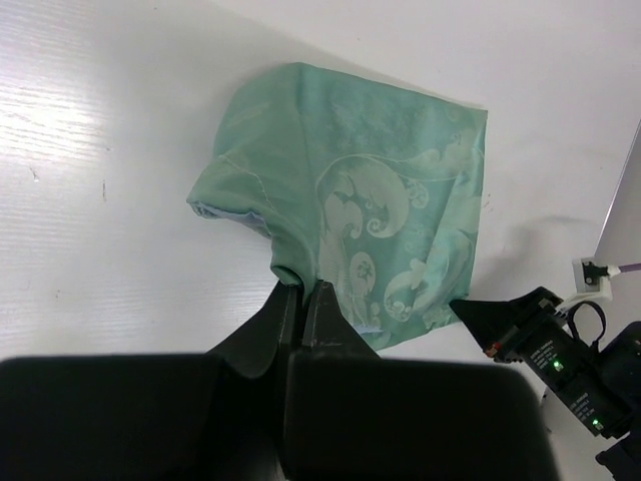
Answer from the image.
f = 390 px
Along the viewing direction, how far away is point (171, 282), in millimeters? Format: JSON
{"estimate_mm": 352}
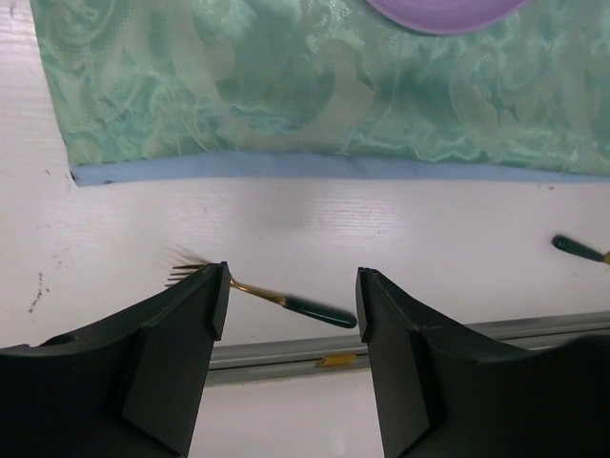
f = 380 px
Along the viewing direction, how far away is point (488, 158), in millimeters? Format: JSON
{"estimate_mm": 314}
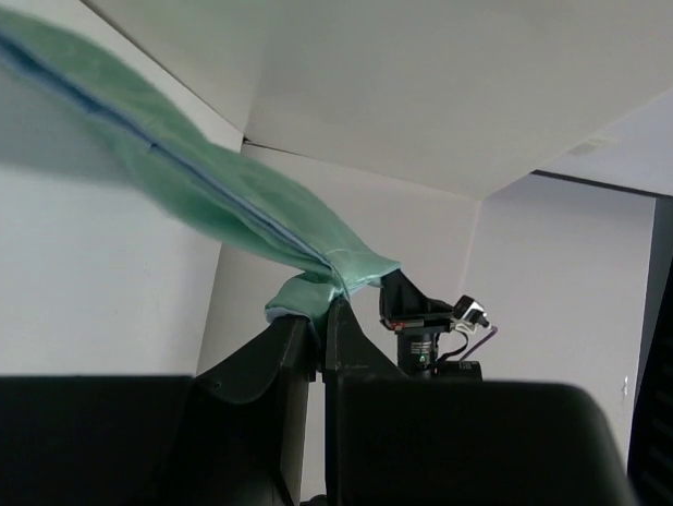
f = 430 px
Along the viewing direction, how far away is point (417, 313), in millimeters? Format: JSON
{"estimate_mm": 619}
